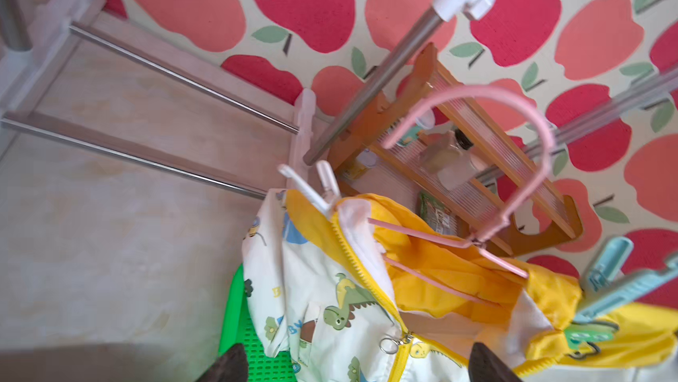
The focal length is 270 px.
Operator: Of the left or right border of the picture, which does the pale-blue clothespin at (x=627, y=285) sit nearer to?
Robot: right
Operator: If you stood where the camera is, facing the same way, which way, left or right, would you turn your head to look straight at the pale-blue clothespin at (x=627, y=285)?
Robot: right
